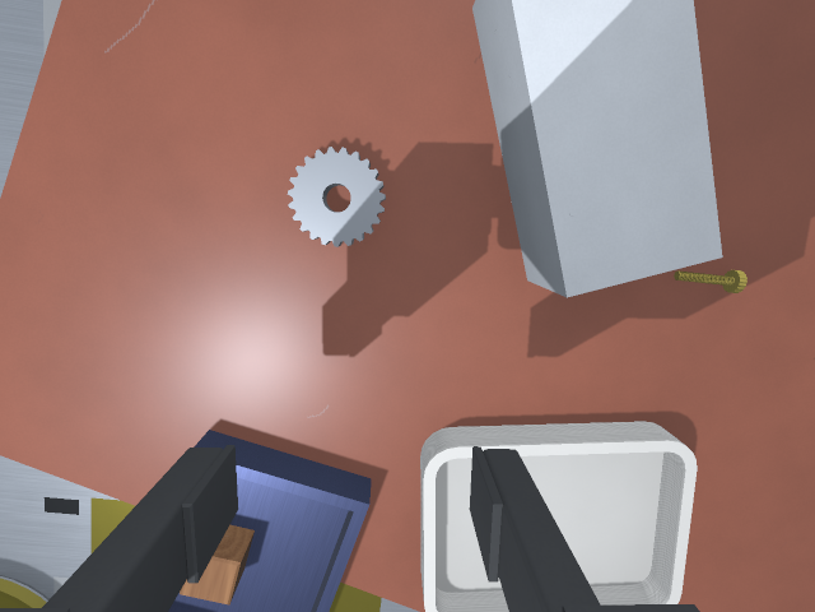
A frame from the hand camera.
Q: Need the left-right offset of the tray located at x=289, y=529 wrt the fingertips. Answer in centimeters. A rough figure will do. Leave out the unit. Use signs: + is right.
A: -4
Q: Given the gripper's current pointing direction, how far ahead of the fingertips is the tray located at x=289, y=529? Answer in centimeters. A rough figure will do. Leave out the unit.
A: 7
Q: Based on this wrist cam shot, is the tray located at x=586, y=497 left of where the TCP is now? Yes or no?
A: No.
Q: Find: distance between gripper tips and the bolt located at x=727, y=281. Answer in centimeters. A rough figure will do. Leave out the unit.
A: 17
Q: how far should the hand go to the side and up or down to be in front of the block located at x=601, y=137
Answer in centimeters. A rough figure will do. Leave out the unit. Positive means right and down.
A: [+8, -10]
Q: In this picture, the gear located at x=317, y=191 is left of the gripper or right?
A: left
